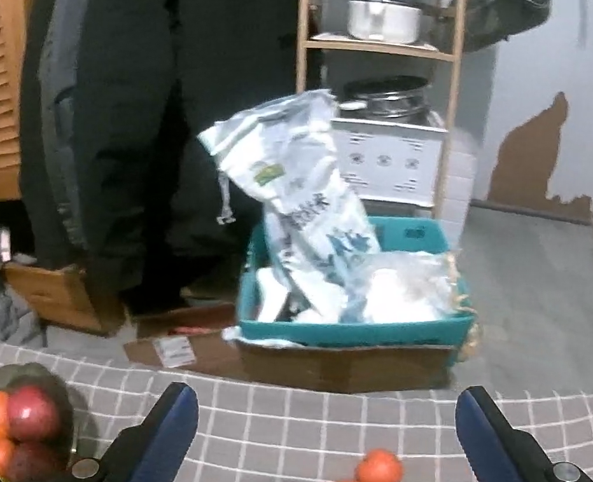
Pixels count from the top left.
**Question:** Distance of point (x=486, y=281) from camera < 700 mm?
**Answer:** no

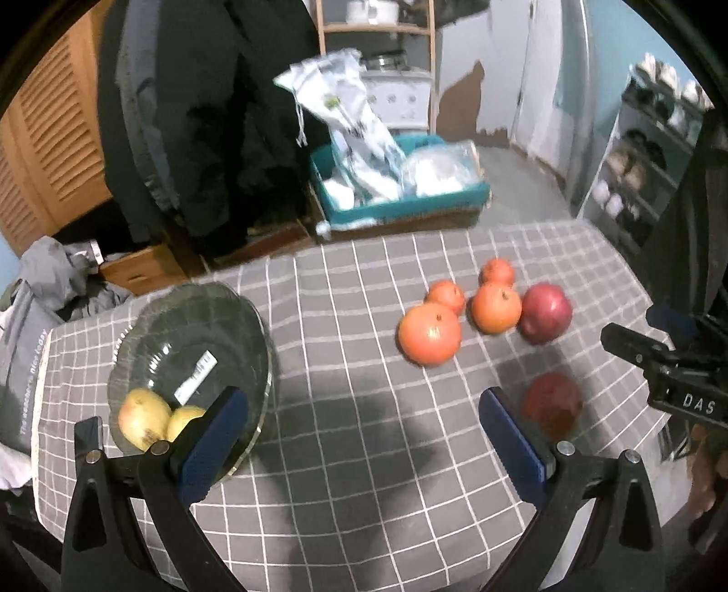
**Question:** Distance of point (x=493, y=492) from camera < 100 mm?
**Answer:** no

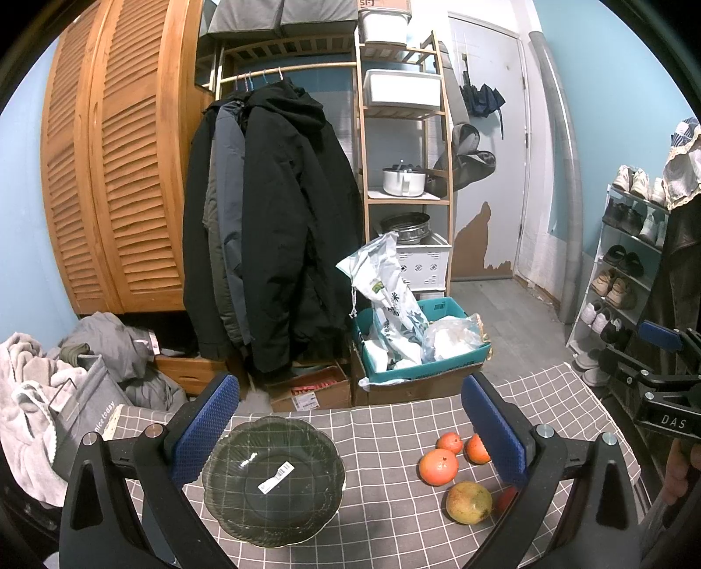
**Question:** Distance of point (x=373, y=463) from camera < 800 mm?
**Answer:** yes

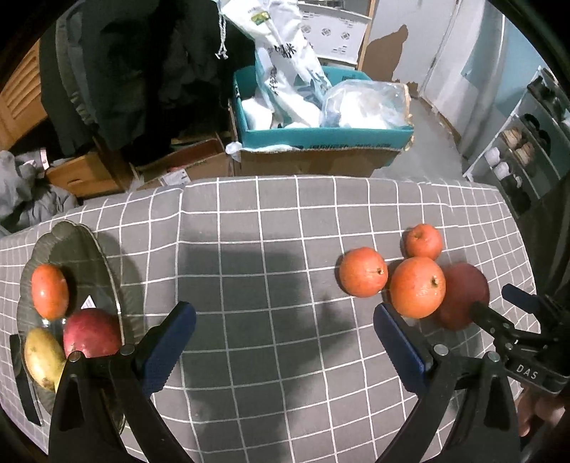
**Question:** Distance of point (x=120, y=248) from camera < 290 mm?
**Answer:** yes

